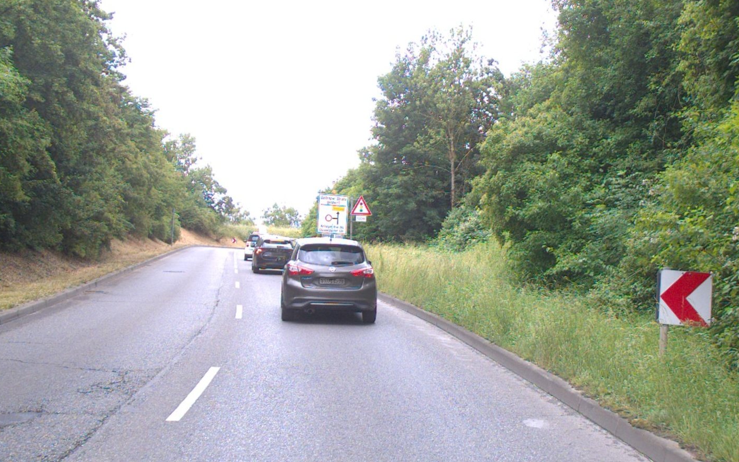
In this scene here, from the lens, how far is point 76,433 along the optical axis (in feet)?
22.0

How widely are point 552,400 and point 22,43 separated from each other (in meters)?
16.8

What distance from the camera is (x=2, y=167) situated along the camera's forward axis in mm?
19691

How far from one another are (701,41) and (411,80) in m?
40.2

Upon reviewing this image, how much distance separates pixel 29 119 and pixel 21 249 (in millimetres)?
5902

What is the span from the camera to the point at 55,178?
68.2 feet

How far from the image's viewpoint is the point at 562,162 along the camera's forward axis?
16.9 meters

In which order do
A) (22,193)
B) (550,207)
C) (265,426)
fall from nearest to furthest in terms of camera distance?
(265,426) → (550,207) → (22,193)

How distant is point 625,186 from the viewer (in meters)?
17.8

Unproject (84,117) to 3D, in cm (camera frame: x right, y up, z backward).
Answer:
(-745, 283, -2271)

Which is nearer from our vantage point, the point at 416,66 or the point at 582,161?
the point at 582,161

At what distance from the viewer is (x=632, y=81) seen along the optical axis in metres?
16.7

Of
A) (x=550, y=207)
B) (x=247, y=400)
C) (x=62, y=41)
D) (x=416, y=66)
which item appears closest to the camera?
(x=247, y=400)

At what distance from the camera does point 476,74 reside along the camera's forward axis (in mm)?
49427

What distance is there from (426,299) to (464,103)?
135 feet

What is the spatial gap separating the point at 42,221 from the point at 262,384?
17.6 m

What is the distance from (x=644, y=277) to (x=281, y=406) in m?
8.09

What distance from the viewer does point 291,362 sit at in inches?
420

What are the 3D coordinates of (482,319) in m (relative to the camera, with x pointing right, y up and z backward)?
(1.81, -1.36, -13.51)

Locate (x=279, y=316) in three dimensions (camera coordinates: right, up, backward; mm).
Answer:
(-1755, -1597, -16655)

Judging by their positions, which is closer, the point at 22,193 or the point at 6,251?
the point at 22,193

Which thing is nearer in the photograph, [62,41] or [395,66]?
[62,41]

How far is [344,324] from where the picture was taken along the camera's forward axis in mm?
15592
